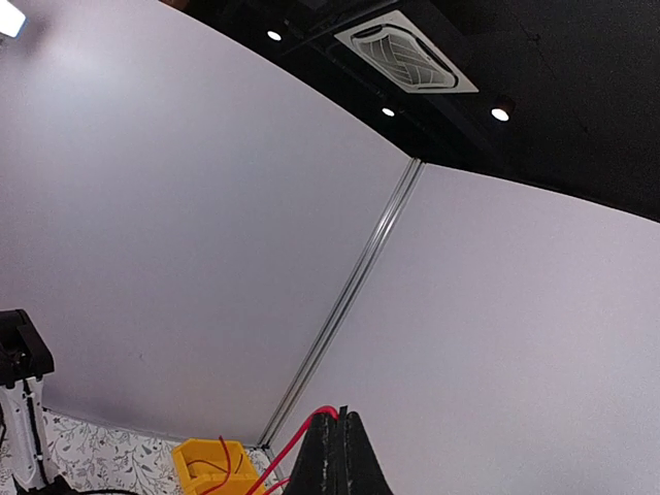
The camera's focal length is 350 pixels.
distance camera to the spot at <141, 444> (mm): 685
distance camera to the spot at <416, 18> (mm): 2016
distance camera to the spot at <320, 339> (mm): 929
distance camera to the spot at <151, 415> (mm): 780
